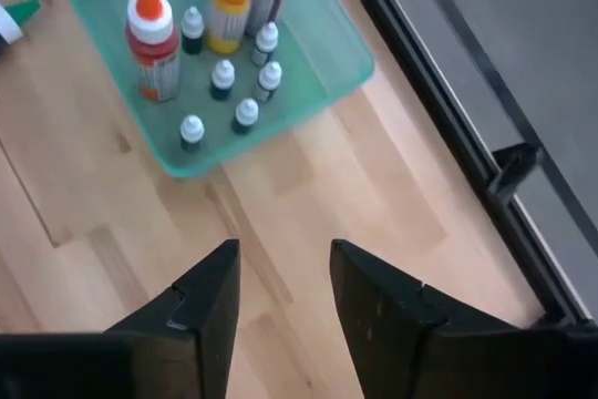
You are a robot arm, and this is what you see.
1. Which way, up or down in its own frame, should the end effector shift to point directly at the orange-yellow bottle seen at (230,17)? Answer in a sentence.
To aim directly at the orange-yellow bottle seen at (230,17), the end effector must shift, in its own frame, up.
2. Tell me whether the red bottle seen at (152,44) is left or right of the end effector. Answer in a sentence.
The side of the gripper that the red bottle seen at (152,44) is on is the left.
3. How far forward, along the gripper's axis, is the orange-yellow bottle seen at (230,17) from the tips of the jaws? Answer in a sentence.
The forward offset of the orange-yellow bottle seen at (230,17) from the gripper's fingertips along the approach axis is 0.216 m.
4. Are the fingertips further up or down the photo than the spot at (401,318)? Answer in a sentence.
In the photo, the fingertips appear further up.
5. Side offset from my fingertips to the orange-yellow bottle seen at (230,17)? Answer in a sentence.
Centering the tool tip on the orange-yellow bottle seen at (230,17) calls for a sideways translation of 0.033 m left.
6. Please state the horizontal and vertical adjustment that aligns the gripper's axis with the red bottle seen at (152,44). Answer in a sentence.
The sideways and vertical offset from the gripper's axis to the red bottle seen at (152,44) is 0.081 m left and 0.067 m up.
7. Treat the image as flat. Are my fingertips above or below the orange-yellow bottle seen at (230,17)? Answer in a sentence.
The fingertips appear below the orange-yellow bottle seen at (230,17) in the image.
